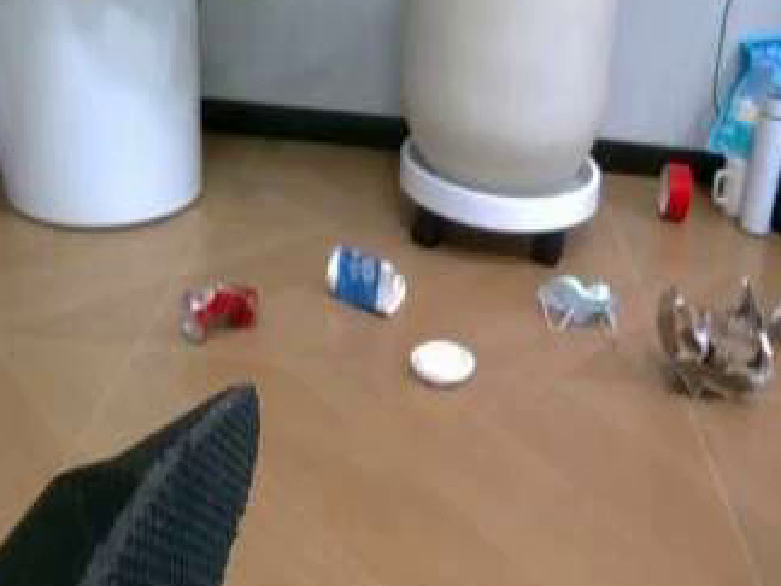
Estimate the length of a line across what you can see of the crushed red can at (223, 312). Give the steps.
Physical span ≈ 10.4 cm
Edge pixels: (184, 312), (256, 312)
Apparent span = 256 − 184 = 72 px
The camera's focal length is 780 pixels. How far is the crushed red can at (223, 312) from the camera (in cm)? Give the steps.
Depth = focal length × physical span ÷ apparent span = 780 × 10.4 ÷ 72 = 112.7 cm
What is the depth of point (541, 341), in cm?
127.0
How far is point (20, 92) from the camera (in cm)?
130.2
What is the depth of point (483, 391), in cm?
114.3
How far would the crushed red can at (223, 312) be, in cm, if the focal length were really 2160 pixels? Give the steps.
Depth = focal length × physical span ÷ apparent span = 2160 × 10.4 ÷ 72 = 312.0 cm
